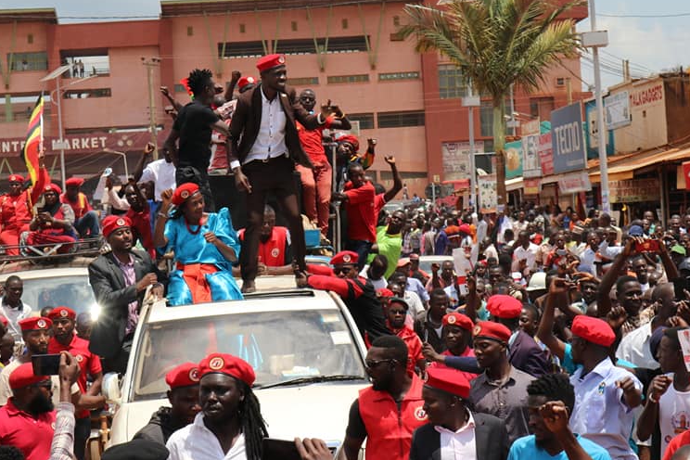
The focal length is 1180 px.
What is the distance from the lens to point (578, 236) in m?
19.5

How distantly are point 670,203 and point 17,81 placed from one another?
4497 cm

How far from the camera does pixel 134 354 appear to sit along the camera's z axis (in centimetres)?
753

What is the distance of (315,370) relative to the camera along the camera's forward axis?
7.55 m

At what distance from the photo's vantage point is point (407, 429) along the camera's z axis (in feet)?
19.4

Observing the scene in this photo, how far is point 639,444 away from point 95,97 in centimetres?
6094

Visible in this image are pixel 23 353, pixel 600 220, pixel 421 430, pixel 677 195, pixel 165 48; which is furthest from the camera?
pixel 165 48

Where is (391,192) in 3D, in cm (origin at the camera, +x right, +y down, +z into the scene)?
(55, -44, 1378)

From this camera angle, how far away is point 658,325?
28.2ft

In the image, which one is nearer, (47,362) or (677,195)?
(47,362)

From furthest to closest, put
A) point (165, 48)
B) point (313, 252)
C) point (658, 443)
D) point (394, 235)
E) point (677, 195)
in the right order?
1. point (165, 48)
2. point (677, 195)
3. point (394, 235)
4. point (313, 252)
5. point (658, 443)

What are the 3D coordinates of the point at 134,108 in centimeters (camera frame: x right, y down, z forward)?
(-1174, -682, 6571)

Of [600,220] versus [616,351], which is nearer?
[616,351]

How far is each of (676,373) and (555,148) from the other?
3393cm

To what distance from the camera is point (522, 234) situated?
19.4 metres

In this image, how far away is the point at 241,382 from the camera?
17.7ft

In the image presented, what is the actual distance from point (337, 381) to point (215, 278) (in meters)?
1.87

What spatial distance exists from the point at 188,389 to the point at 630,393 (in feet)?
8.13

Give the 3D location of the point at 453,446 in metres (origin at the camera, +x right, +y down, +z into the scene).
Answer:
(0.50, 1.00, 5.47)

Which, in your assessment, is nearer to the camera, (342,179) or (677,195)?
(342,179)

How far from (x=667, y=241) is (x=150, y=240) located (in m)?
7.21

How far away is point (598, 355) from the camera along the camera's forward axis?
22.4 feet

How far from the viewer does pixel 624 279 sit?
32.4ft
